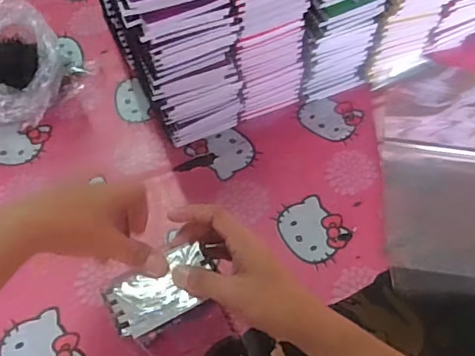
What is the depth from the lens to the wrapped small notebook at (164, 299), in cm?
43.8
